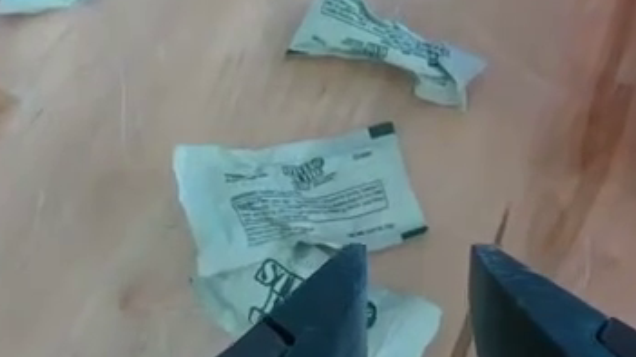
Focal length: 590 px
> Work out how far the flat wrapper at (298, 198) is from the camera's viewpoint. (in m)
Estimated at 0.150 meters.
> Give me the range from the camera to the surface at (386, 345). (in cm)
It's 13.7 centimeters away.
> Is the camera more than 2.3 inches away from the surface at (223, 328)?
yep
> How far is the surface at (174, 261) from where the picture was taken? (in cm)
About 15.1 centimeters.
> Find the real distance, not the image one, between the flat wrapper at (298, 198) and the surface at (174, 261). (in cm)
It's about 3.4 centimeters.
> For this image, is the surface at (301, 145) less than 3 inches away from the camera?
nope
